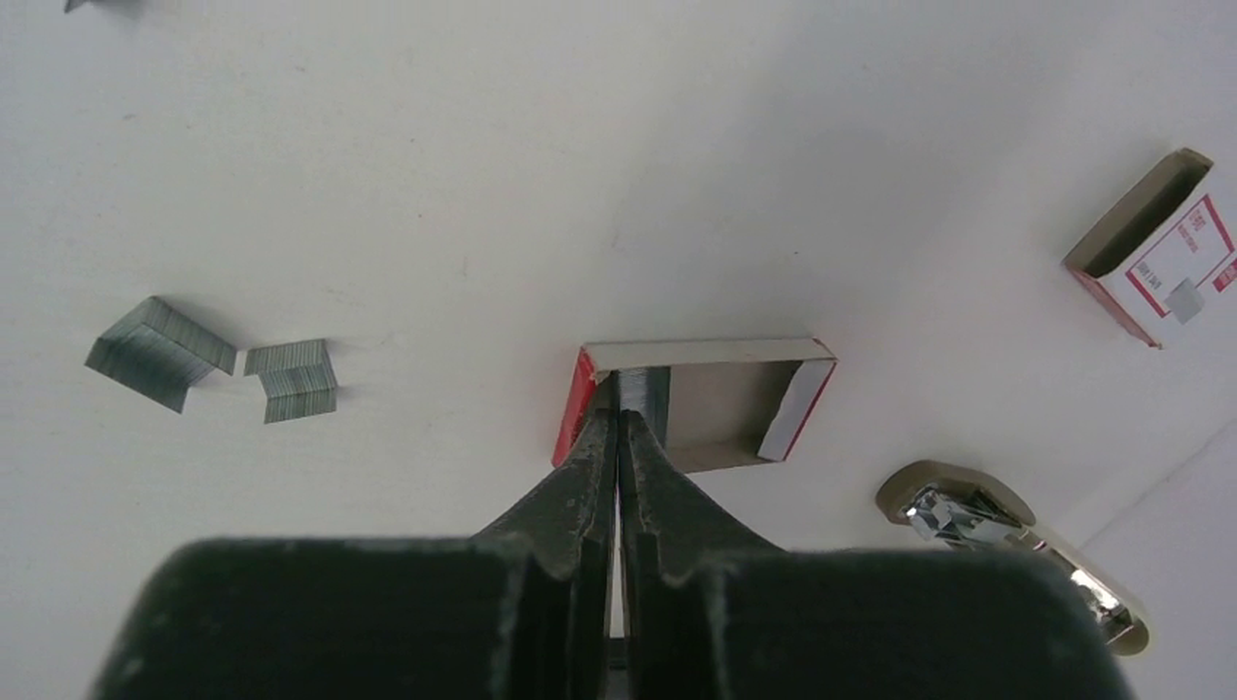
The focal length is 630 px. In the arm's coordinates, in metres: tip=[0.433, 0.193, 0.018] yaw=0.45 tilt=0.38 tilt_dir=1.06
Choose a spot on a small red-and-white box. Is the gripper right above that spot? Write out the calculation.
Small red-and-white box: at (744, 382)
Spot straight below the gripper: (606, 399)
Gap right in the image ≈ 0.036 m
Gap up in the image ≈ -0.001 m
Image right, in the arm's axes = (cos(yaw), sin(yaw)) = (cos(0.45), sin(0.45)) = (0.900, 0.435)
Image up, in the arm's axes = (-sin(yaw), cos(yaw)) = (-0.435, 0.900)
Move = gap right · image right + gap up · image up = 0.036 · (0.900, 0.435) + (-0.001) · (-0.435, 0.900) = (0.033, 0.015) m
Target = tip + move = (0.433, 0.193) + (0.033, 0.015) = (0.466, 0.208) m
Distance to move = √(0.033² + 0.015²) = 0.036 m
Lined up (within 0.02 m)? 0.036 ≥ 0.02, so no
